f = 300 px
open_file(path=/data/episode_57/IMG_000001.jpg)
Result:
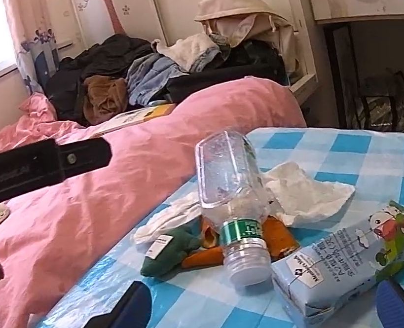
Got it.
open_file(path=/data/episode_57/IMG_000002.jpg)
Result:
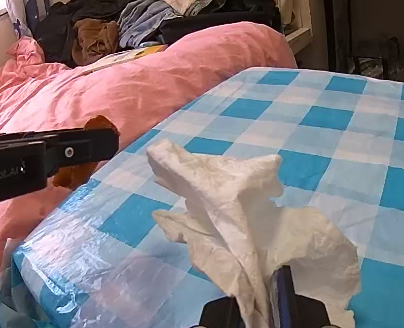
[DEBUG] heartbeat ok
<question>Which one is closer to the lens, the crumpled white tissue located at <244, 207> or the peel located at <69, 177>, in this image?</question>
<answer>The crumpled white tissue.</answer>
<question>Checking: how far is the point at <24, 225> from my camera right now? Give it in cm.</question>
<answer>About 30.1 centimeters.</answer>
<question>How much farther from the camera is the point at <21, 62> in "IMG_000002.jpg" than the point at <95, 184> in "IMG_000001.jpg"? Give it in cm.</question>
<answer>61.7 centimeters.</answer>
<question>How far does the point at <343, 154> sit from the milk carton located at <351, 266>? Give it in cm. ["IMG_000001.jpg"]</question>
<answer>About 24.9 centimeters.</answer>
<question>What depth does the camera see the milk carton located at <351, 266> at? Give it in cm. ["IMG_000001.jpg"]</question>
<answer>About 17.7 centimeters.</answer>
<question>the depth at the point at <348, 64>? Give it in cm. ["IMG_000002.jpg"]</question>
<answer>About 120.6 centimeters.</answer>
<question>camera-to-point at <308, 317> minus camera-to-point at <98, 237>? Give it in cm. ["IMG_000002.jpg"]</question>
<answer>About -18.4 centimeters.</answer>
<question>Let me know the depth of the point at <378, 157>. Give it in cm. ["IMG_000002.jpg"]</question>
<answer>About 25.6 centimeters.</answer>
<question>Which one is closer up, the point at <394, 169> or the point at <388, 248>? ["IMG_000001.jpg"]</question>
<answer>The point at <388, 248>.</answer>
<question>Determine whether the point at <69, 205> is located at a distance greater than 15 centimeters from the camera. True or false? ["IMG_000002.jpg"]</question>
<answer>True.</answer>
